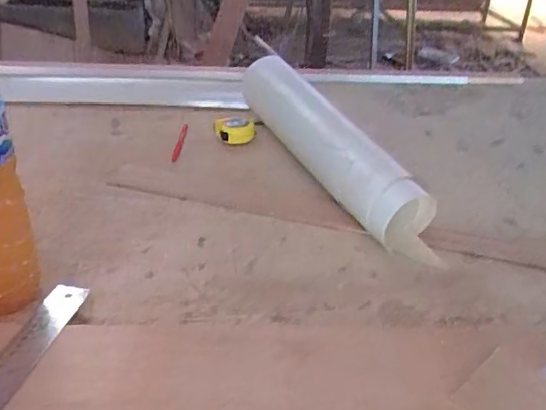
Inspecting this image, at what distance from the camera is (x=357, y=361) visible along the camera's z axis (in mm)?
556

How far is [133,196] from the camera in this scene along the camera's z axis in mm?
838

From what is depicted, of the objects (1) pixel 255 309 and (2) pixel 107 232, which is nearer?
(1) pixel 255 309

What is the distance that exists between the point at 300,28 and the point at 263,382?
256.3 cm

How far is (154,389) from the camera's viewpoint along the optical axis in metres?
0.514

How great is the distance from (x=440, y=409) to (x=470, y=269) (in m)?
0.264

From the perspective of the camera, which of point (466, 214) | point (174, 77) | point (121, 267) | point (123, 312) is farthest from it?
point (174, 77)

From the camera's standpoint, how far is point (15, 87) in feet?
3.953

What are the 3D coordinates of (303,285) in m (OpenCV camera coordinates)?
(0.037, 0.097, 0.672)

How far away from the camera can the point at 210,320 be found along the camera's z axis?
0.610 meters

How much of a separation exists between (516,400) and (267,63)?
0.737m

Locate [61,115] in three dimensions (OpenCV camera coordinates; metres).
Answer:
(-0.386, -0.164, 1.020)

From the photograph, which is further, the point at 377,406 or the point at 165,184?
the point at 165,184

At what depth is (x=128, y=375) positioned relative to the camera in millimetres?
533

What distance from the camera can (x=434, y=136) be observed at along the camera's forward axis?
1.044 meters

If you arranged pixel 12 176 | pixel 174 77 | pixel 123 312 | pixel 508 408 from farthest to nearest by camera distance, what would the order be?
pixel 174 77 > pixel 123 312 > pixel 12 176 > pixel 508 408

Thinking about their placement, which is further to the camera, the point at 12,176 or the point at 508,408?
the point at 12,176

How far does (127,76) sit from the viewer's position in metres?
1.221

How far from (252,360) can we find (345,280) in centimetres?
18.7

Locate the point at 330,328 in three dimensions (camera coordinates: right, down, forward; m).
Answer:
(0.063, 0.134, 0.608)

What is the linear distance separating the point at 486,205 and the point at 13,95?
997mm

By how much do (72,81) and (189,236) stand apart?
0.656m

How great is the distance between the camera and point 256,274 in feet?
2.244
